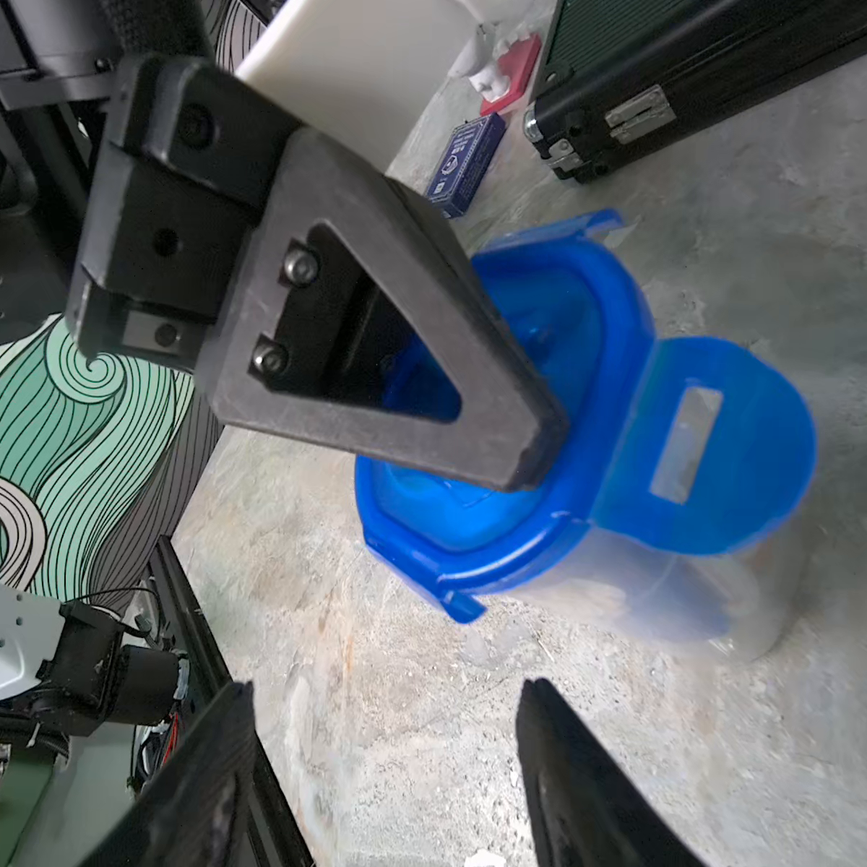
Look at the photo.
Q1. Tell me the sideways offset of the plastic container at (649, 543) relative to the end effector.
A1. From here, 43 mm right.

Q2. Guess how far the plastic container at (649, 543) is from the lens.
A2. The camera is 78 mm from the plastic container at (649, 543).

